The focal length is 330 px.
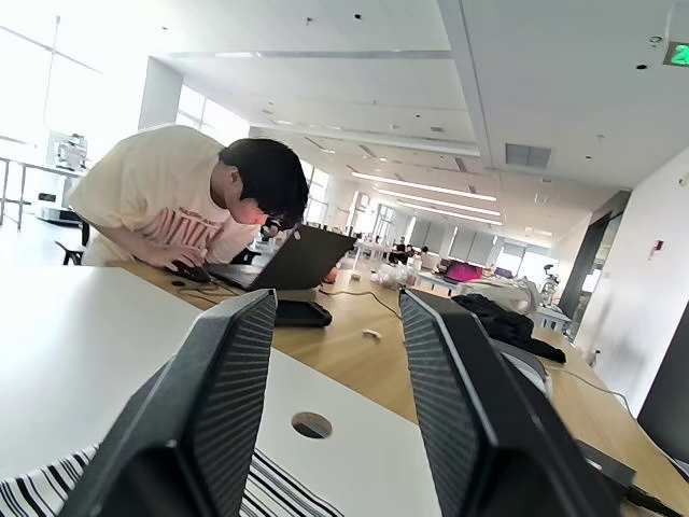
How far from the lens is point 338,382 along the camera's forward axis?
0.49m

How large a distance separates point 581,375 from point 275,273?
2.894ft

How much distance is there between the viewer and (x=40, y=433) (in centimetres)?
27.3

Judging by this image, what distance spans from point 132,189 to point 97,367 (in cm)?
61.1

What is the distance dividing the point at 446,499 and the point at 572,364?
3.831 ft

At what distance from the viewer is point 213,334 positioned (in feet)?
0.23

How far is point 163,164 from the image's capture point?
845 millimetres

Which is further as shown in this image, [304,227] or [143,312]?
[304,227]

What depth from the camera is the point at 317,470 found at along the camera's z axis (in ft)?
1.03

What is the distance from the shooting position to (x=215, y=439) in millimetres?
61

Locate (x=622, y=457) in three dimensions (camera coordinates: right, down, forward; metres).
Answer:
(0.443, 0.286, 0.512)

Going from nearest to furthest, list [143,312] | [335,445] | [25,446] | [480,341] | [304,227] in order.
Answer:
[480,341] → [25,446] → [335,445] → [143,312] → [304,227]

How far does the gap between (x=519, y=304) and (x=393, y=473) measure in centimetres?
130.9

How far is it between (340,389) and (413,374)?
414 millimetres

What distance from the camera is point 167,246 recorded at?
92.2 cm

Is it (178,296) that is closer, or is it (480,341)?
(480,341)

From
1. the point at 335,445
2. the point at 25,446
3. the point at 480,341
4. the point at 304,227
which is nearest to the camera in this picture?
the point at 480,341

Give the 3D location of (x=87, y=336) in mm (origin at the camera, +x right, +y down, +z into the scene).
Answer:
(-349, 81, 446)

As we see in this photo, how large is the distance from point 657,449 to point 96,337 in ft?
3.03

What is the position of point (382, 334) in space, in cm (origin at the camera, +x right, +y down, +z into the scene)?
(9.6, 14.1, 79.9)

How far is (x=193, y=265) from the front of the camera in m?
0.88

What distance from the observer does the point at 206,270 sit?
91.2 cm

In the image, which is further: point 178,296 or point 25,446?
point 178,296
